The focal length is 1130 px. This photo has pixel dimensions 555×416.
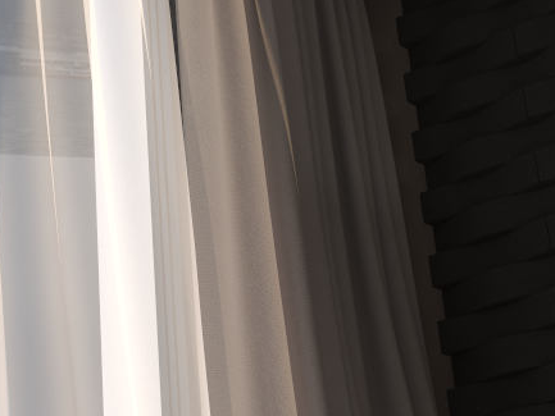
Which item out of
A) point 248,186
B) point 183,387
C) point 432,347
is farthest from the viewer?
point 432,347

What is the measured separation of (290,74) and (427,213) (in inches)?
24.0

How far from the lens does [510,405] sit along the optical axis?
3.02 meters

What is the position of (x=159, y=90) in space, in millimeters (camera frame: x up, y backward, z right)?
(267, -2630, -261)

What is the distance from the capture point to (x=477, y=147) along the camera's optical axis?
3231 mm

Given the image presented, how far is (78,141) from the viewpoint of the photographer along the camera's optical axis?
2308 mm

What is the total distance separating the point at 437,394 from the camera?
3.25 m

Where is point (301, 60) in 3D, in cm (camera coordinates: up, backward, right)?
(41, -315, 7)

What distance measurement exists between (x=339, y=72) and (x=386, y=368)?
90cm

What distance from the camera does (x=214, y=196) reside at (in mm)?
2605

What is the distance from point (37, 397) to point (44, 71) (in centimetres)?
63

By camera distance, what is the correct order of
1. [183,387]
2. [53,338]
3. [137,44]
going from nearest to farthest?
[53,338]
[183,387]
[137,44]

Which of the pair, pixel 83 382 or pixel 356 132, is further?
pixel 356 132

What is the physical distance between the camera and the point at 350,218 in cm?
315

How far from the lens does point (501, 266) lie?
3.09 m

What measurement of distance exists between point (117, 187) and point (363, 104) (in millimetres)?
1200

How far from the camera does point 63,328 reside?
6.86 ft

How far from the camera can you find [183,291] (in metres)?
2.47

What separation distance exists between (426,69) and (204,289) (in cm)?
127

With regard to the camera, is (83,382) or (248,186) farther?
(248,186)

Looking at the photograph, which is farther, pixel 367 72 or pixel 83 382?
pixel 367 72

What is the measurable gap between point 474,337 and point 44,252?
143 cm

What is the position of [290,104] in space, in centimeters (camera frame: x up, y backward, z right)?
(27, -301, 4)
